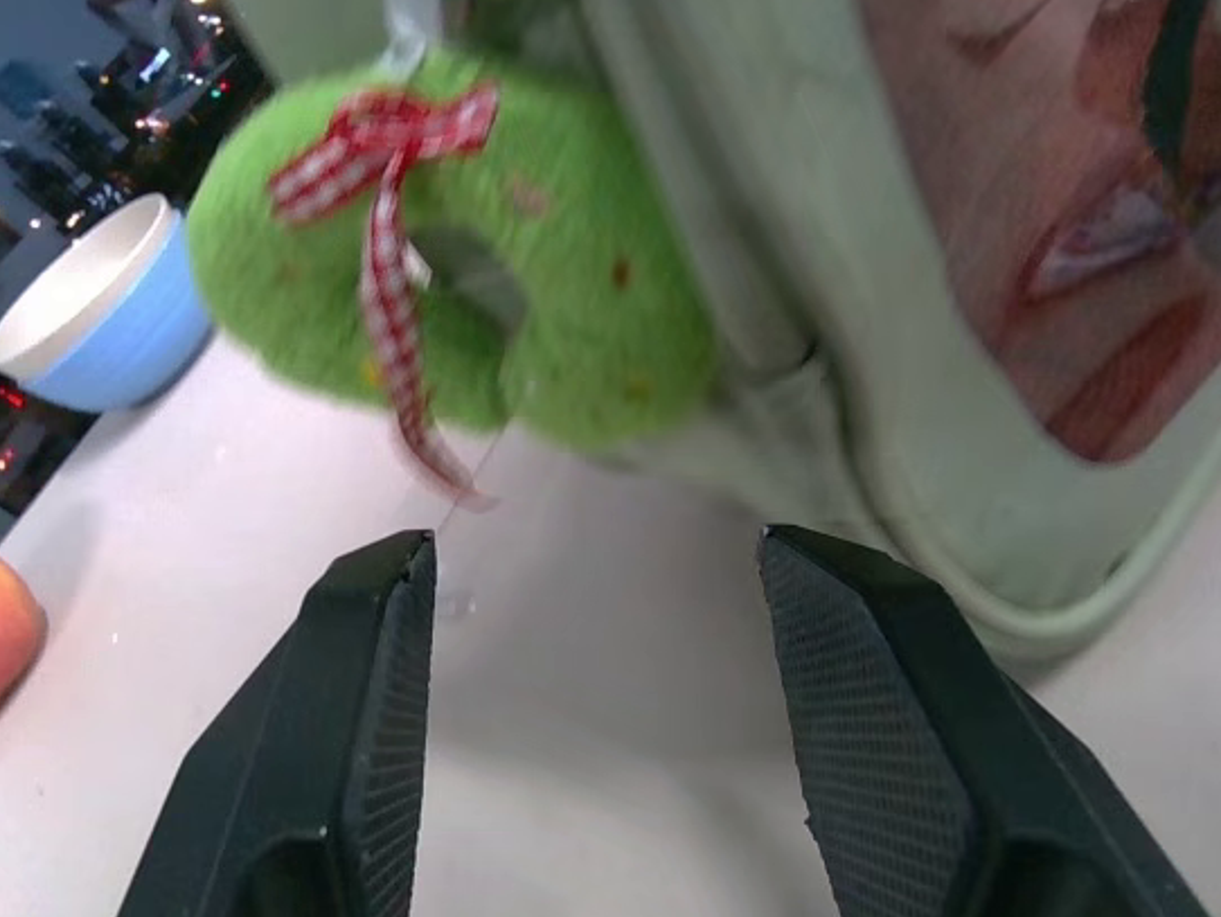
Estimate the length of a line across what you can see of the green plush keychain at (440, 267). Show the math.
Actual size ≈ 4.7 cm
Endpoints: (369, 69), (497, 425)
Apparent size = √((497 − 369)² + (425 − 69)²) = 378 px
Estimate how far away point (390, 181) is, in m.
0.094
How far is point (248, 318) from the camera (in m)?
0.114
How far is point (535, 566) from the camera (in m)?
0.222
